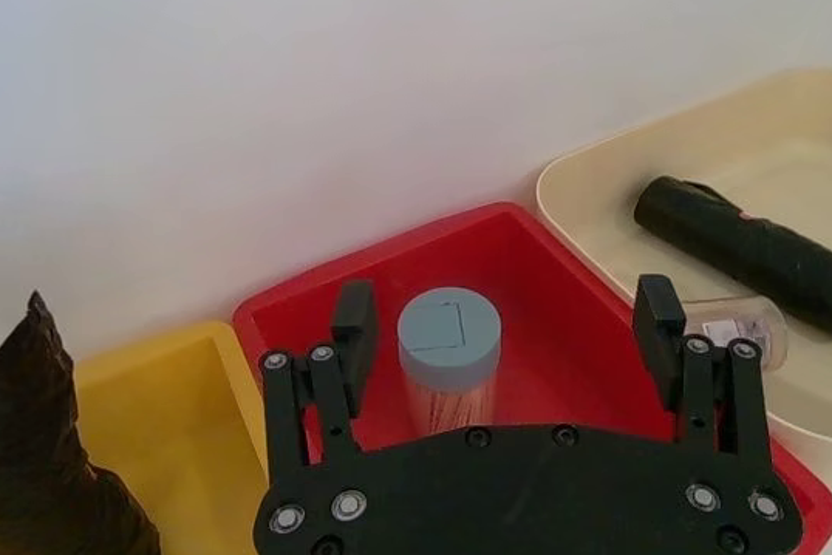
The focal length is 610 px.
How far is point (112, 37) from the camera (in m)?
0.235
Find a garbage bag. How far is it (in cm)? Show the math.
Pixel: (756, 254)
Opposite edges: (738, 282), (770, 220)
Span in the image = √((770 - 738)² + (282 - 220)²) = 70 px
True span ≈ 4.9 cm
Depth = focal length · true span / span in the image = 610 · 4.9 / 70 = 42.7 cm
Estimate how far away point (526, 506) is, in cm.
9.9
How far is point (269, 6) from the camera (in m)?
0.260
